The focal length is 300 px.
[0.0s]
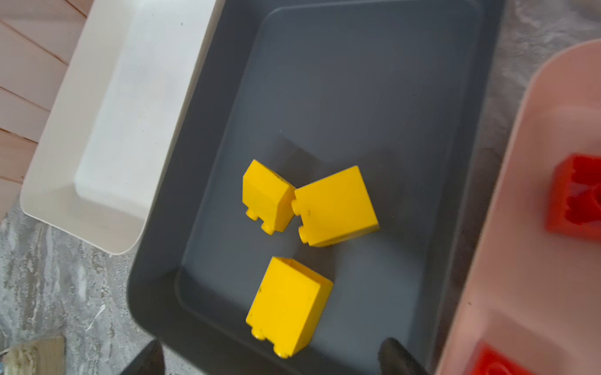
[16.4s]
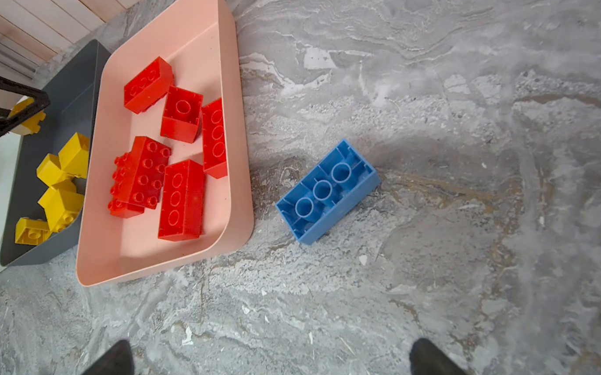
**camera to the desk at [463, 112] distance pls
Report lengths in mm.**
The camera's distance to the desk at [463, 112] comes out to 195 mm.

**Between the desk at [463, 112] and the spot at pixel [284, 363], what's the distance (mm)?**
Between the desk at [463, 112] and the spot at pixel [284, 363], the distance is 190 mm.

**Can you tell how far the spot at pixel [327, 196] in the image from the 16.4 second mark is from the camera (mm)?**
The image puts the spot at pixel [327, 196] in the image from the 16.4 second mark at a depth of 204 mm.

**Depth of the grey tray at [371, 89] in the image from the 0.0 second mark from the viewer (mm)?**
The grey tray at [371, 89] in the image from the 0.0 second mark sits 212 mm from the camera.

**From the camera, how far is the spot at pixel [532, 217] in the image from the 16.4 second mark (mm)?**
The spot at pixel [532, 217] in the image from the 16.4 second mark sits 165 mm from the camera.

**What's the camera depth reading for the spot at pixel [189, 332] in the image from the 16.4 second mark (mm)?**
The camera is separated from the spot at pixel [189, 332] in the image from the 16.4 second mark by 233 mm.

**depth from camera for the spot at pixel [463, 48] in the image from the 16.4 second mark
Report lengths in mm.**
Looking through the camera, the spot at pixel [463, 48] in the image from the 16.4 second mark is about 206 mm away.

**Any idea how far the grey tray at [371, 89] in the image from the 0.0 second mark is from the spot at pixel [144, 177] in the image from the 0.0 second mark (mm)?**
The spot at pixel [144, 177] in the image from the 0.0 second mark lies at a distance from the grey tray at [371, 89] in the image from the 0.0 second mark of about 214 mm.

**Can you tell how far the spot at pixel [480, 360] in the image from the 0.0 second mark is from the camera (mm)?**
Looking through the camera, the spot at pixel [480, 360] in the image from the 0.0 second mark is about 142 mm away.

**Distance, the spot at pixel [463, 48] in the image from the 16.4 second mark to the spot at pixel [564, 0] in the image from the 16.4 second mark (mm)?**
The spot at pixel [463, 48] in the image from the 16.4 second mark and the spot at pixel [564, 0] in the image from the 16.4 second mark sit about 53 mm from each other.

